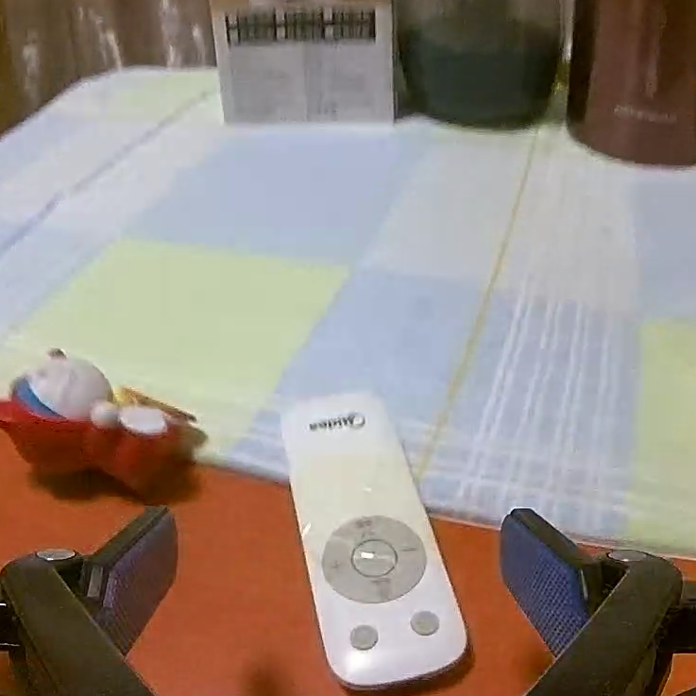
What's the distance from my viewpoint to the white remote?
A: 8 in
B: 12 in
A: 8 in
